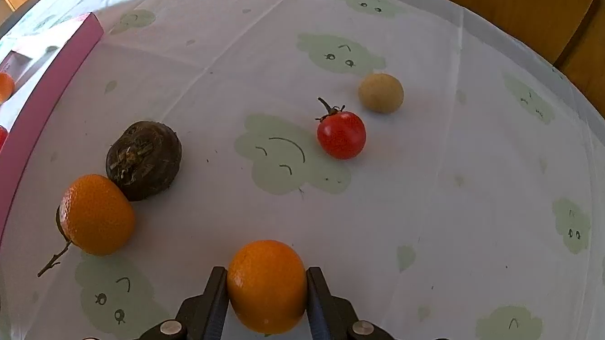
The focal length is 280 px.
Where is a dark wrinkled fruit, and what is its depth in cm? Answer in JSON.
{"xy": [144, 160], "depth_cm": 13.1}
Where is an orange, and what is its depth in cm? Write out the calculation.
Position in the image: (265, 275)
Opposite edges: (263, 240), (270, 334)
Size in the image = sqrt((270 - 263)^2 + (334 - 240)^2) = 94 px
Actual size ≈ 3.7 cm
Distance = focal length * actual size / size in the image = 280 * 3.7 / 94 = 11.0 cm
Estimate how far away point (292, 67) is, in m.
0.175
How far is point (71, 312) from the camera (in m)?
0.124
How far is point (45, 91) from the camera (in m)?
0.166
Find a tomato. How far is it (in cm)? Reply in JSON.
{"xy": [341, 130], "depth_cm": 13.4}
